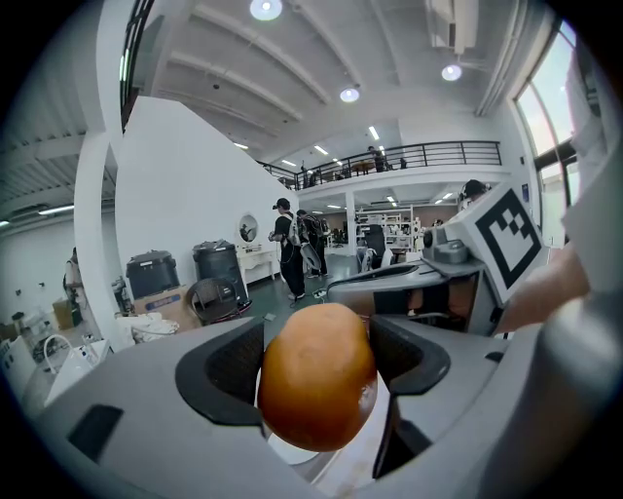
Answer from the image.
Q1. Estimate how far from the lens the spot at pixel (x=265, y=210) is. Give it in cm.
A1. 307.3 cm

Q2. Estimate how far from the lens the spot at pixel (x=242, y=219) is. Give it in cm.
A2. 262.6 cm

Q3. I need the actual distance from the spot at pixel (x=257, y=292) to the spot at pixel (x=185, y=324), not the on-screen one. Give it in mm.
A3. 1428 mm

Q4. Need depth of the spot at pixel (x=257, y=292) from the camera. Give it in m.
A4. 2.532 m

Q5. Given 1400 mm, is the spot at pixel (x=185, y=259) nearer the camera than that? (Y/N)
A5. N

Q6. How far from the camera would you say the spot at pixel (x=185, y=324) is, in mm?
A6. 1137 mm

